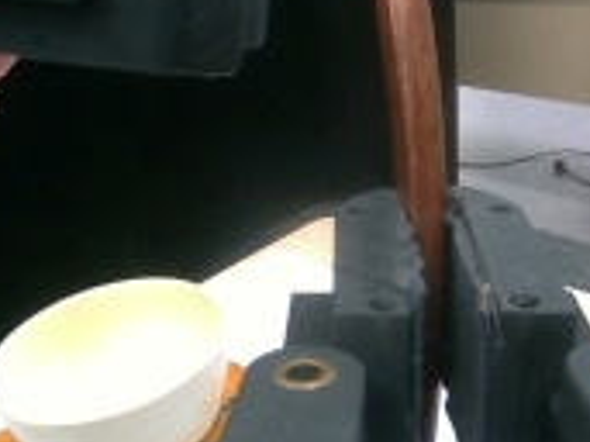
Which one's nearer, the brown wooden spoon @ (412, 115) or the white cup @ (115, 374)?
The brown wooden spoon.

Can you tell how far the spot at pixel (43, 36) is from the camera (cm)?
10.2cm.

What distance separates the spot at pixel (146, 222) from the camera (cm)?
120.5cm.

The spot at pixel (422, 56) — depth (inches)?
3.2in.

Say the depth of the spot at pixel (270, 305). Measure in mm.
527mm.

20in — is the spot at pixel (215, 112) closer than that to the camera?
No.

